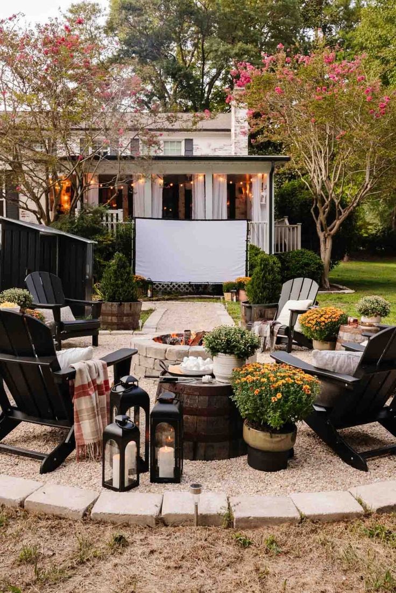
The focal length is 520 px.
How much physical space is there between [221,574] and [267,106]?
44.1ft

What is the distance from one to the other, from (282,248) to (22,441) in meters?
12.8

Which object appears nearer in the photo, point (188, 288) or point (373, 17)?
point (188, 288)

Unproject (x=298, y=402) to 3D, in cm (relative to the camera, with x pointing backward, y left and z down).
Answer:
(-325, -63, 66)

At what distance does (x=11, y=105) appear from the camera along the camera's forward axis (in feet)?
42.7

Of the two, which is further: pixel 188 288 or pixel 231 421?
pixel 188 288

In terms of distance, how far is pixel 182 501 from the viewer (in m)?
2.80

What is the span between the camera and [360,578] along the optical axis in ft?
7.42

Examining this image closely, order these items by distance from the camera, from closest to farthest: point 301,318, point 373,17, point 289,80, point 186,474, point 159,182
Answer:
point 186,474, point 301,318, point 289,80, point 159,182, point 373,17

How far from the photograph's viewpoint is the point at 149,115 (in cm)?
1580

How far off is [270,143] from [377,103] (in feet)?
31.4

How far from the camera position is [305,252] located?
14.7 meters

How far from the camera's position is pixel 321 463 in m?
3.53

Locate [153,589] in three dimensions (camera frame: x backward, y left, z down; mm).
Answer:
(-2191, 189, 1236)

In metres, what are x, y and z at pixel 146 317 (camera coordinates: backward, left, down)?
(-10.06, 0.99, 0.41)

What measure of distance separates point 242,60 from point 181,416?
84.9ft

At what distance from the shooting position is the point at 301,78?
1310 centimetres

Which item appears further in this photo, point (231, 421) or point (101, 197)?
point (101, 197)

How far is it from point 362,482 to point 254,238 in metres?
12.5

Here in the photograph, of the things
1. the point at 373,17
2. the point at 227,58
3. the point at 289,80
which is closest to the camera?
the point at 289,80

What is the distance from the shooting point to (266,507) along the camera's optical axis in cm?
275

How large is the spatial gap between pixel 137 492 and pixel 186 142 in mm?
17912

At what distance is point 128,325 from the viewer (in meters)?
8.64
